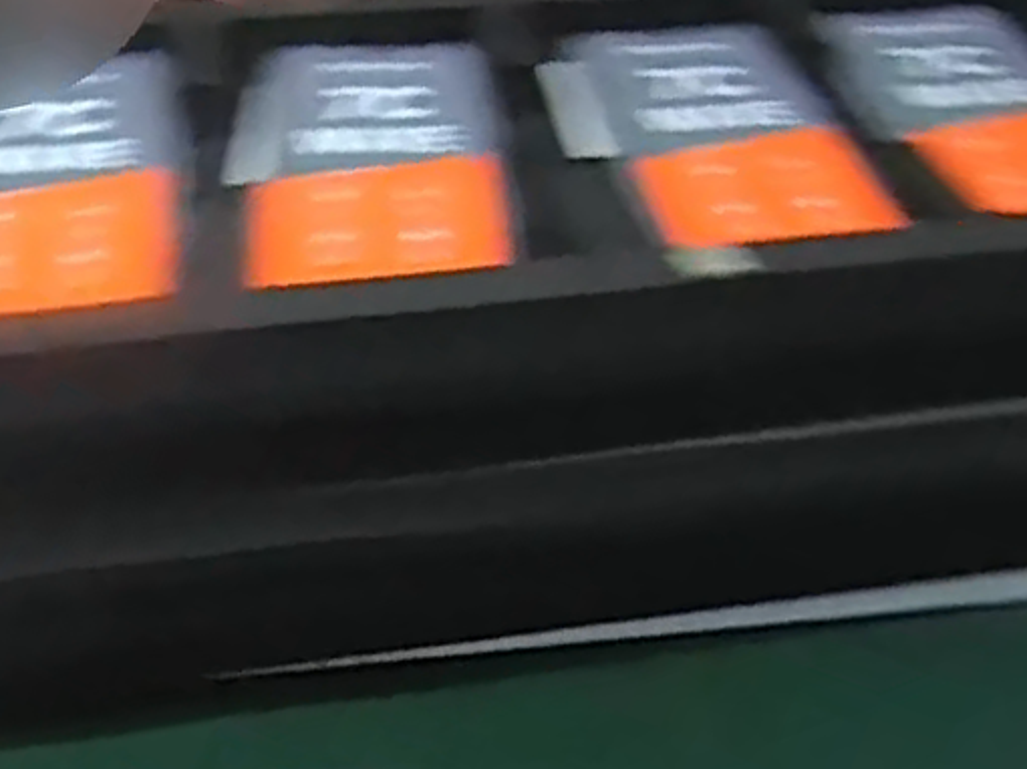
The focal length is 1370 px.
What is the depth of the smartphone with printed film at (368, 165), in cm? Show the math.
Edge pixels: (223, 172), (508, 174)
Physical span ~ 9.6 cm
Span in the image = sqrt((508 - 223)**2 + (174 - 172)**2) = 285 px
Distance from the camera = focal length * physical span / span in the image = 1370 * 9.6 / 285 = 46.1 cm
